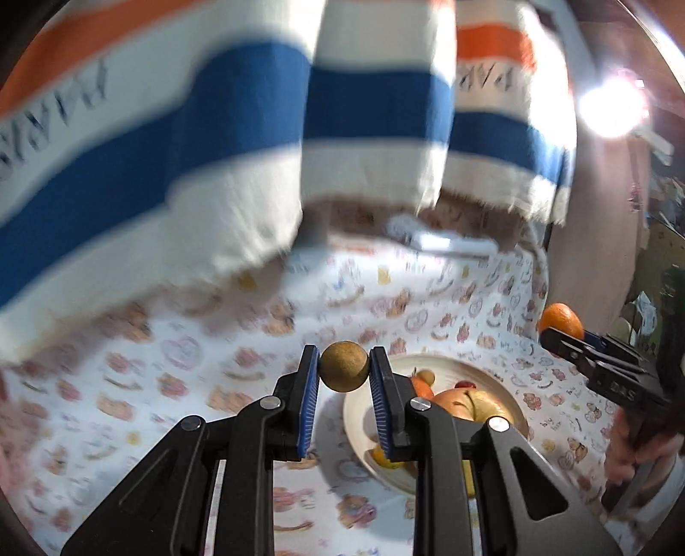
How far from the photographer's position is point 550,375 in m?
0.31

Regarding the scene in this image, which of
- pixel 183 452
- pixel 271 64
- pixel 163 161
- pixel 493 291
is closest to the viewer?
pixel 183 452

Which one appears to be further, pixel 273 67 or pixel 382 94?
pixel 382 94

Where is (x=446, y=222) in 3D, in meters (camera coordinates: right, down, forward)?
(0.185, -0.110, 0.426)

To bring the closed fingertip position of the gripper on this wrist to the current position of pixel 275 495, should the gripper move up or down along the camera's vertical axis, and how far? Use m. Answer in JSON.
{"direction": "down", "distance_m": 0.129}

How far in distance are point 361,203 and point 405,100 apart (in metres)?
0.22

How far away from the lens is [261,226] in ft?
0.38

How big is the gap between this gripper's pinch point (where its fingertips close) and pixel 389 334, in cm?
18.6

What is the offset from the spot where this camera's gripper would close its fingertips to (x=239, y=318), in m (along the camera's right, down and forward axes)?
(-0.086, -0.006, 0.080)

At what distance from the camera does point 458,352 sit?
14.06 inches

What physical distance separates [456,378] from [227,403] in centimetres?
26.2

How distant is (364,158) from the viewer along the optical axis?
0.584ft

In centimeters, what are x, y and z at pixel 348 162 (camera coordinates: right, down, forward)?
(0.5, -9.2, 18.1)

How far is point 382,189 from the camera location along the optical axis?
0.18 metres

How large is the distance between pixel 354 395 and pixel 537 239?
44.0cm

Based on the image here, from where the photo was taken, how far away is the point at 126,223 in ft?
0.38

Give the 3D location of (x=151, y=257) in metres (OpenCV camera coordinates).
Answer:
(-0.116, -0.017, 0.130)

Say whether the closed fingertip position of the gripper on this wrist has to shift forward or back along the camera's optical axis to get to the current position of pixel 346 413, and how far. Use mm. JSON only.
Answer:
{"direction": "forward", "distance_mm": 84}

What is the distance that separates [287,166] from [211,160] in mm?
39

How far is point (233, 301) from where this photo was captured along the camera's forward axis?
20.3 centimetres

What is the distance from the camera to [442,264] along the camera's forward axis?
293 millimetres

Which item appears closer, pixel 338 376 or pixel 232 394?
pixel 338 376

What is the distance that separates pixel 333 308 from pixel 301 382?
0.522ft

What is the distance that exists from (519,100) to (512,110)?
0.75 inches

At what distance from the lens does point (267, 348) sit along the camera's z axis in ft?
0.76

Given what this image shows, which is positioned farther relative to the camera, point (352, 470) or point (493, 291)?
point (493, 291)

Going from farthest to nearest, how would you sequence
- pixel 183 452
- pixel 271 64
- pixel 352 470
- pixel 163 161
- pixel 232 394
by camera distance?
1. pixel 232 394
2. pixel 352 470
3. pixel 163 161
4. pixel 271 64
5. pixel 183 452
